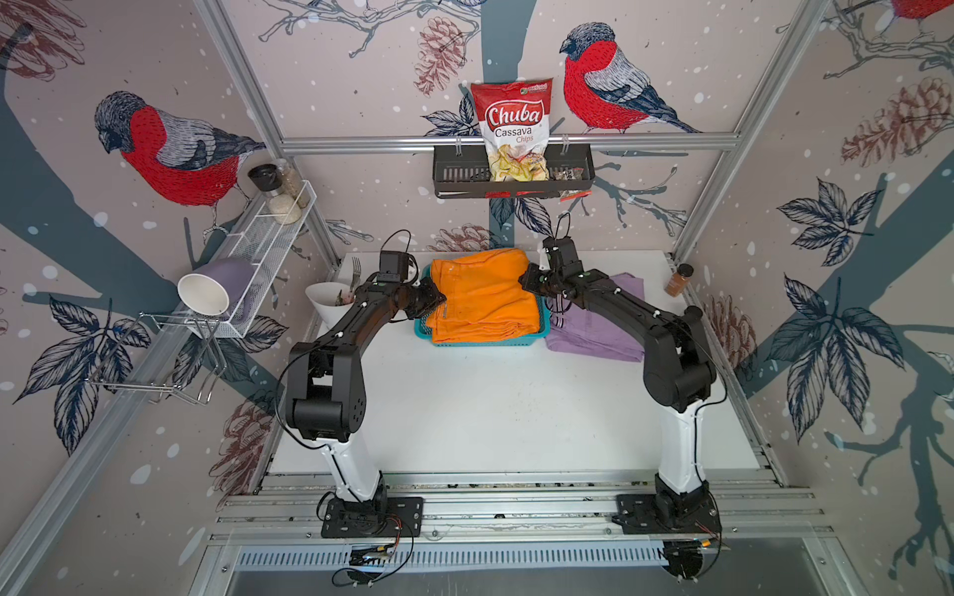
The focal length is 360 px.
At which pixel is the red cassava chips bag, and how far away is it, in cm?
(513, 115), 81.5 cm
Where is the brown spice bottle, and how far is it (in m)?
(675, 286), 1.093 m
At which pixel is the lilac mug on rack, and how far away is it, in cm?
(216, 287), 61.7 cm
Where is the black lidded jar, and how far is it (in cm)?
(267, 177), 79.4 cm
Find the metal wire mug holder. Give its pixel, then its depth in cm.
(165, 355), 59.2 cm
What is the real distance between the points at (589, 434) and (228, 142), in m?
1.062
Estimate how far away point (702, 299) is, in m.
1.155
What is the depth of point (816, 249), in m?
0.749
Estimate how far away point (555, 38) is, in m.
0.803
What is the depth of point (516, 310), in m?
0.930
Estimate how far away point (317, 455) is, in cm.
55.3
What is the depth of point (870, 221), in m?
0.641
